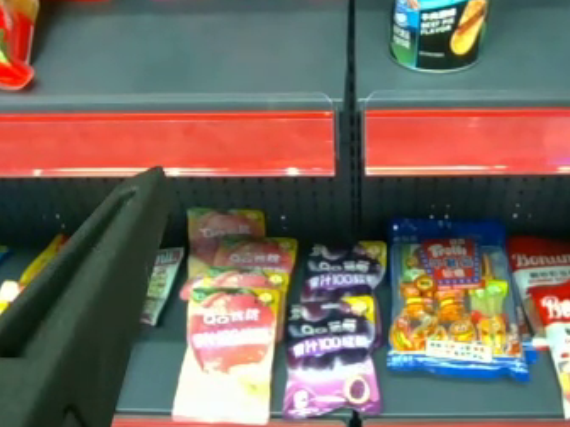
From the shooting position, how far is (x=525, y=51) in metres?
0.368

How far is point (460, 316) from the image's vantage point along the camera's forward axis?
649mm

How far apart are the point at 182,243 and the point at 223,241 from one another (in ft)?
0.245

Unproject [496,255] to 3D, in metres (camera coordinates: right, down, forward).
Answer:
(0.281, 0.056, 0.713)

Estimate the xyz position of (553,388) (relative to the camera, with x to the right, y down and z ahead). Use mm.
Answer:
(307, 201, 603)

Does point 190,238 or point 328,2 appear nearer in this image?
point 328,2

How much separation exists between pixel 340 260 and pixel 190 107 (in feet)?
1.467

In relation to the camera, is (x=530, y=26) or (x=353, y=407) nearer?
(x=530, y=26)

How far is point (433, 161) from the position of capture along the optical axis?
1.087ft

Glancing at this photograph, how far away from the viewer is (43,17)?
0.472 meters

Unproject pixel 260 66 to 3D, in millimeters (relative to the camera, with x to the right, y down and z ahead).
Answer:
(-15, -98, 376)

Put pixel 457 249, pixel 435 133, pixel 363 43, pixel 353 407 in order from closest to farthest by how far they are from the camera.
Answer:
1. pixel 435 133
2. pixel 363 43
3. pixel 353 407
4. pixel 457 249

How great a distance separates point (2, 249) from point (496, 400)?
0.733m

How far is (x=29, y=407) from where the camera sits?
76 mm

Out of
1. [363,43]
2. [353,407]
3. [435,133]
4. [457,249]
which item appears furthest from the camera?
[457,249]

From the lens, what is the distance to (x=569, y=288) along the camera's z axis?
2.140 feet

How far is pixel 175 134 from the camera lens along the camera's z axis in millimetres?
349

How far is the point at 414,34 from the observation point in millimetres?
346

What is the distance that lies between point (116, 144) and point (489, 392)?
48.2 centimetres

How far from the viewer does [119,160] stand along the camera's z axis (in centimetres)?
35.9

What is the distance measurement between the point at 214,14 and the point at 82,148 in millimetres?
166

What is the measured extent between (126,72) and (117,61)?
0.064ft

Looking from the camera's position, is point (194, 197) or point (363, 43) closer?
point (363, 43)
